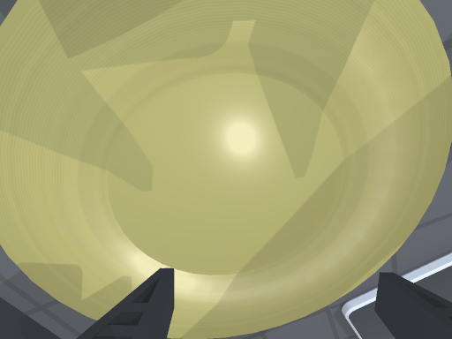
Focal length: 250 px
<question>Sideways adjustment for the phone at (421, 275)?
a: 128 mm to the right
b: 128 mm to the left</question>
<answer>a</answer>
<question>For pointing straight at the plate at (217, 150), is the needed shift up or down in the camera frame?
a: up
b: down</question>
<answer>a</answer>
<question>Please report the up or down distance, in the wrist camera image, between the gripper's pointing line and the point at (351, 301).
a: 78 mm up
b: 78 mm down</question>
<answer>b</answer>
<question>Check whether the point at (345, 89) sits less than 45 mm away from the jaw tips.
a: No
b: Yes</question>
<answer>a</answer>
